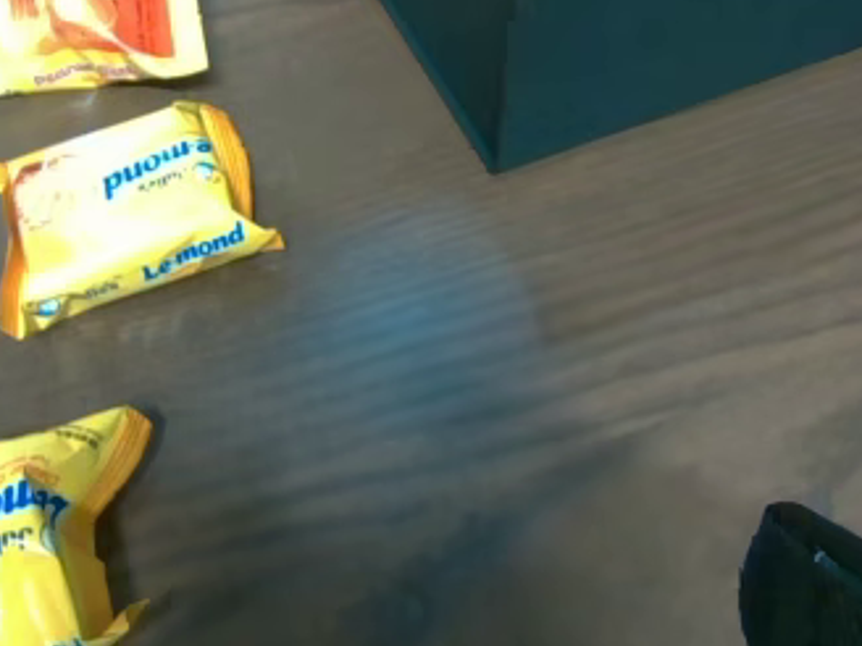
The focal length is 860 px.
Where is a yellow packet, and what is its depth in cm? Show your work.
Pixel: (124, 200)
Opposite edges: (8, 248), (248, 164)
Size in pixels = sqrt((248 - 8)**2 + (248 - 164)**2) = 254 px
Actual size ~ 7.2 cm
Depth = focal length * actual size / size in pixels = 860 * 7.2 / 254 = 24.4 cm
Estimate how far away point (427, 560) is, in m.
0.20
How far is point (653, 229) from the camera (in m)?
0.25
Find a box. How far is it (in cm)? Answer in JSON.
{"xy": [587, 14], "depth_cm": 21.8}
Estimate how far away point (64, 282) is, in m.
0.23
